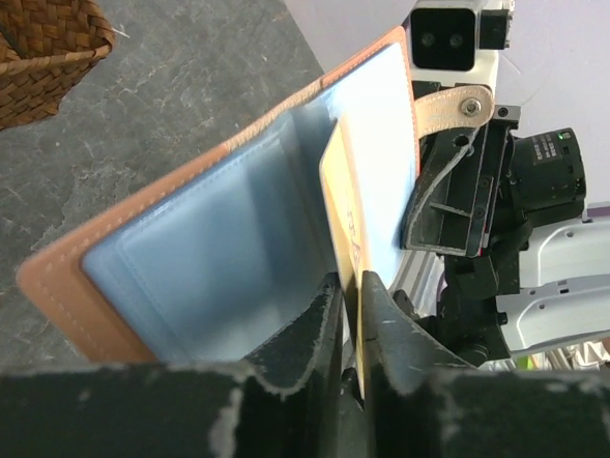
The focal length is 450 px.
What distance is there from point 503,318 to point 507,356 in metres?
0.044

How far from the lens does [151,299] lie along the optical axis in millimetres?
117

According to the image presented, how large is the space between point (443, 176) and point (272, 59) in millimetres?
421

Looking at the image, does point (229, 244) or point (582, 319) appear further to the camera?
point (582, 319)

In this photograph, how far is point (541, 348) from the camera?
0.427 metres

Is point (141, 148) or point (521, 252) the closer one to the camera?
point (521, 252)

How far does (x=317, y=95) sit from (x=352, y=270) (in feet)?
0.186

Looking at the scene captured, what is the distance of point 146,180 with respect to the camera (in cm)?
35.7

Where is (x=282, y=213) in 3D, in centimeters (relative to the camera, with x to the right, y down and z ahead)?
(-0.7, -0.5, 14.3)

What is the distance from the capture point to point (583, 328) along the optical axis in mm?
399

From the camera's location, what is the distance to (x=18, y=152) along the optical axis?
0.954 feet

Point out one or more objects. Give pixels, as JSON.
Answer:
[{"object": "gold-tan card", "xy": [341, 198]}]

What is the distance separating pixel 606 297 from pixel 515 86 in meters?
0.369

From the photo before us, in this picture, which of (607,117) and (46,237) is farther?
(607,117)

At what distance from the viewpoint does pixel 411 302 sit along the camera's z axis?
24.83 inches

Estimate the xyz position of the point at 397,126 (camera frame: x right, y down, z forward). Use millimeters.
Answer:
(39, -42, 183)

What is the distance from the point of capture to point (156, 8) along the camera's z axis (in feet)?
1.443

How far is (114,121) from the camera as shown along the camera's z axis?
1.160ft
